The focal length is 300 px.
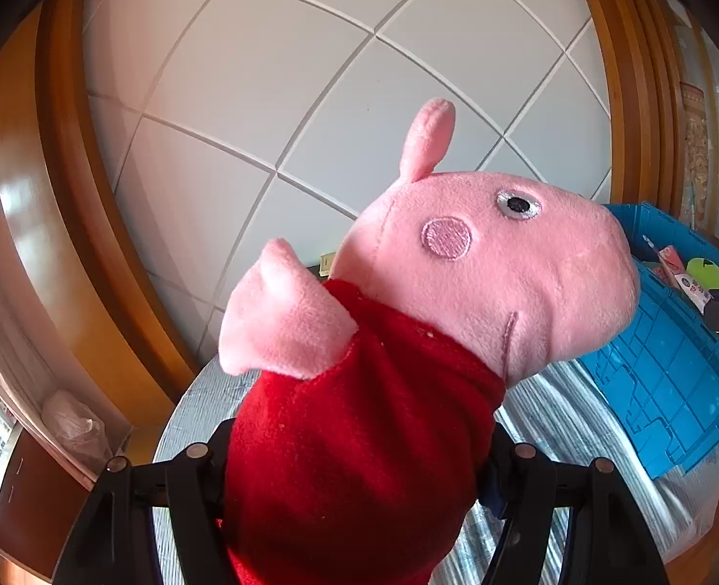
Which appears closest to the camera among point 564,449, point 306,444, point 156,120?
point 306,444

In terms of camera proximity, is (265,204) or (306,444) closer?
(306,444)

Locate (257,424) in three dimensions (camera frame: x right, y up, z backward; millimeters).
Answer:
(-25, -31, -63)

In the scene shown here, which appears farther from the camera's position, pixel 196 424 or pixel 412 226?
pixel 196 424

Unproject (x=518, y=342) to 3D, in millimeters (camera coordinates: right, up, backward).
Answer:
(42, -12, -70)

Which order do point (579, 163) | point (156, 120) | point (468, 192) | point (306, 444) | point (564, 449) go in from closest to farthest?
1. point (306, 444)
2. point (468, 192)
3. point (564, 449)
4. point (156, 120)
5. point (579, 163)

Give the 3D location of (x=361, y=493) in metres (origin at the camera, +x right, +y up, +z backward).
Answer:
(0.000, -0.043, -0.054)

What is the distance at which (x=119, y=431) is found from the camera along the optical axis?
843mm

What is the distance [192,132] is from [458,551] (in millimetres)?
972

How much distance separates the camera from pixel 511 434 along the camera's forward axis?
1.430 ft

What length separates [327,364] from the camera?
0.213 feet

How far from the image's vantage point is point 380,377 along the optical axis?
0.217 ft

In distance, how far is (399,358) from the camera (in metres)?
0.070

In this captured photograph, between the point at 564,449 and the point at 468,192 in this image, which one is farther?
the point at 564,449

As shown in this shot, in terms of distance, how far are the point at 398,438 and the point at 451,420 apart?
0.015m

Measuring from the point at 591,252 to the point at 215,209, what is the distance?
29.98 inches

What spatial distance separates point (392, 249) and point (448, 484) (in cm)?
6.4

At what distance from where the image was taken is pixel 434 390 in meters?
0.068

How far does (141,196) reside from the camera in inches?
23.67

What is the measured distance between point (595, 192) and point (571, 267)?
1.079m

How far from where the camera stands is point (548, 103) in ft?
1.956

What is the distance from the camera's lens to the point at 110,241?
53.7 cm

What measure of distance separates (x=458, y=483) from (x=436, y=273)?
0.182 feet
